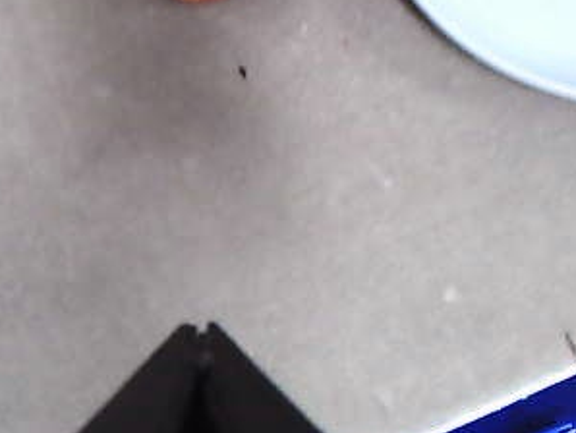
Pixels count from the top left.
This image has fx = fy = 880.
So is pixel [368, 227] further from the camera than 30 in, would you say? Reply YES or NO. NO.
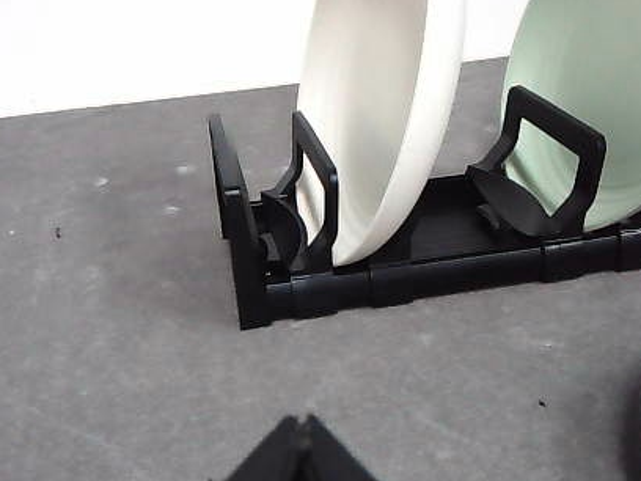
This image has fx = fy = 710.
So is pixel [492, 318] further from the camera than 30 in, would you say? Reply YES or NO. NO.
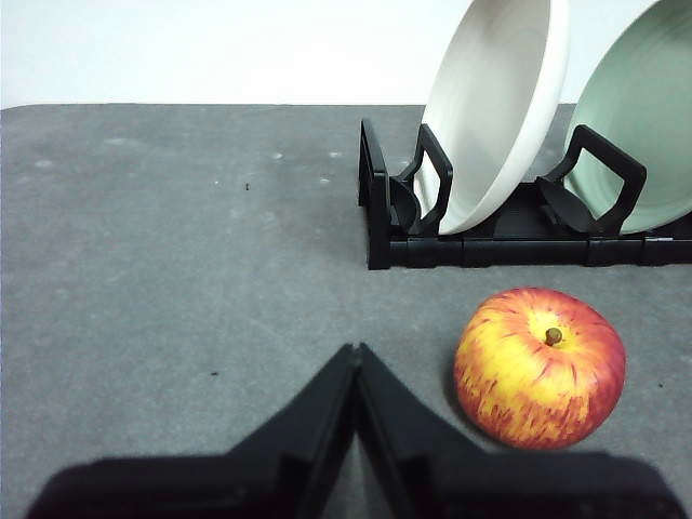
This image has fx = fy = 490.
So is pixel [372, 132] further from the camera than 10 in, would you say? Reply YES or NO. YES.
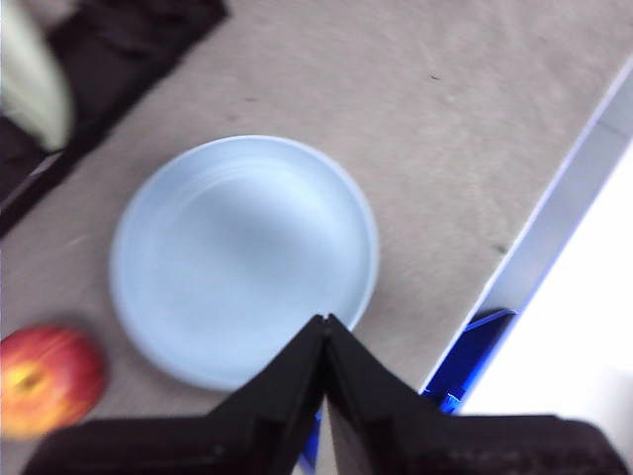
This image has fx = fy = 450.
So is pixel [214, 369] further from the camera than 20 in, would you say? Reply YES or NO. NO.
